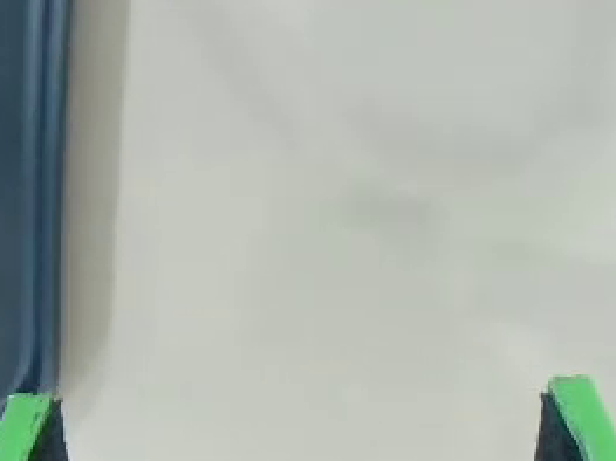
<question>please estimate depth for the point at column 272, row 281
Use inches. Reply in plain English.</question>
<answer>The distance between the camera and the point at column 272, row 281 comes out to 9.9 inches.</answer>
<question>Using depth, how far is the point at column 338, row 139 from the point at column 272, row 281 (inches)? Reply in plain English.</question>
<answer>The distance separating the point at column 338, row 139 and the point at column 272, row 281 is roughly 1.9 inches.</answer>
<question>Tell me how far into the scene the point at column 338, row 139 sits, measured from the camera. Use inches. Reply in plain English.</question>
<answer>Seen from the camera, the point at column 338, row 139 lies at a depth of 9.3 inches.</answer>
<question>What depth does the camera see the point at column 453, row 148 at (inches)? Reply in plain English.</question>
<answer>The range from the camera to the point at column 453, row 148 is 9.1 inches.</answer>
